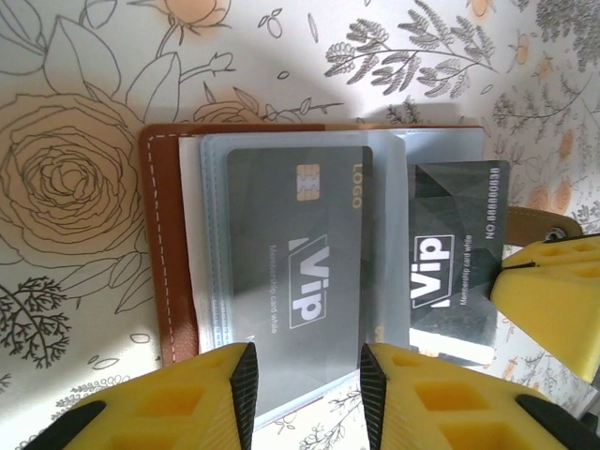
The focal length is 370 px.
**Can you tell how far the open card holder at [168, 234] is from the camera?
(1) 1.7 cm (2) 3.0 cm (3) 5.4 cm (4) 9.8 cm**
(4)

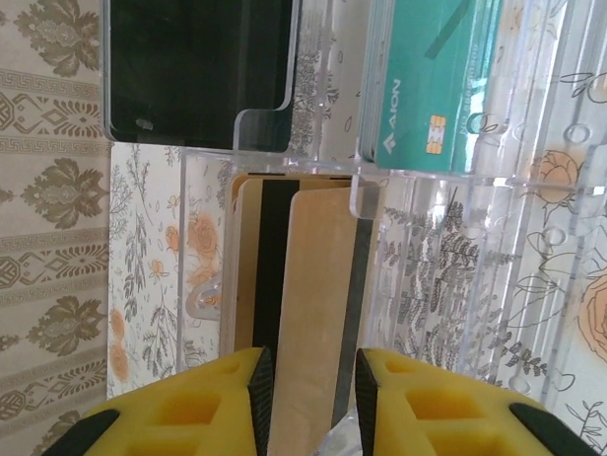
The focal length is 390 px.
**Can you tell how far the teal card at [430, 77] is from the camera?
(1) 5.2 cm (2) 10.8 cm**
(2)

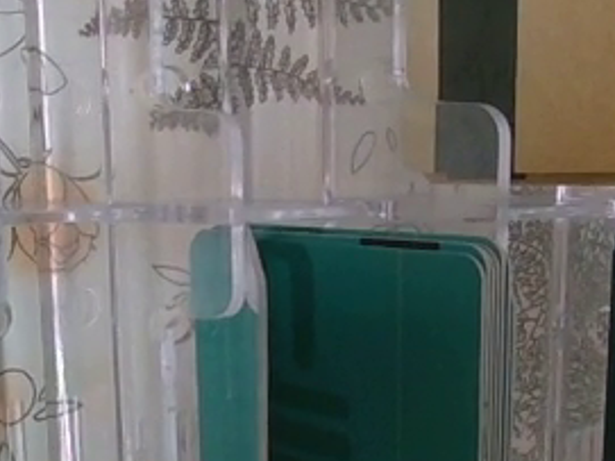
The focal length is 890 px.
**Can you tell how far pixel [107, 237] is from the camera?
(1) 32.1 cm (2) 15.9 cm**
(2)

